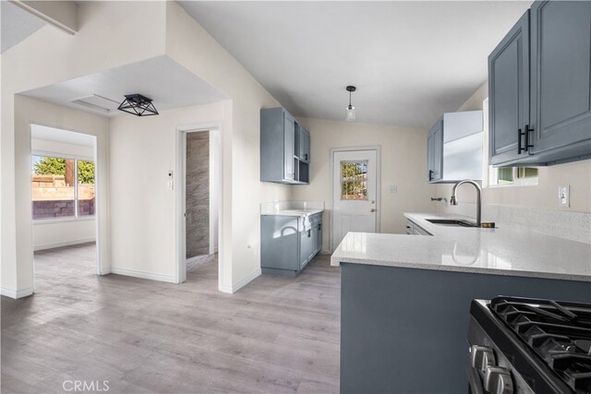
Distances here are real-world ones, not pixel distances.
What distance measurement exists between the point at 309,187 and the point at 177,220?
8.91ft

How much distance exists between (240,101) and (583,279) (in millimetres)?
3315

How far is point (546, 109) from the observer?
127 centimetres

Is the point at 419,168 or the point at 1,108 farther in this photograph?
the point at 419,168

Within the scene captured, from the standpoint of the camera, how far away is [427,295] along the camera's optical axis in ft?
3.84

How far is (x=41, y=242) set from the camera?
535 centimetres

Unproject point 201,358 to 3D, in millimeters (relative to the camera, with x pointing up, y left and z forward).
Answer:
(-1197, 694, 1910)

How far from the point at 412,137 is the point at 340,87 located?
215 cm

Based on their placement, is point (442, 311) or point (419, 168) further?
point (419, 168)

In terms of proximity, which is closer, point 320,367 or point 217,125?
point 320,367

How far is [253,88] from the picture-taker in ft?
12.0

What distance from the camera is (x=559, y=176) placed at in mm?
1692

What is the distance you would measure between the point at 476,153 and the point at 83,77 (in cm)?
413

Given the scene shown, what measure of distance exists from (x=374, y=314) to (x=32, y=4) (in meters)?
3.55

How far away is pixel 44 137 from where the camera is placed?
5.26 metres

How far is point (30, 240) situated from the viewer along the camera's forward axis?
3088mm

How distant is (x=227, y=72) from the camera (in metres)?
3.02

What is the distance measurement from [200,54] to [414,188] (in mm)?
4089

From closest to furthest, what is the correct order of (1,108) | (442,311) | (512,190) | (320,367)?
(442,311), (320,367), (512,190), (1,108)

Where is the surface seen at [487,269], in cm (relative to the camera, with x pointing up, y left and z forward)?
(-30, -78, 105)

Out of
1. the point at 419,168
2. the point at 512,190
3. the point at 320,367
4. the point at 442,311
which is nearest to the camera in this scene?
the point at 442,311

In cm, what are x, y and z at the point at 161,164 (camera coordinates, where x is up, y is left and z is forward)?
(45, 185, 355)

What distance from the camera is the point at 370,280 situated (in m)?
1.23
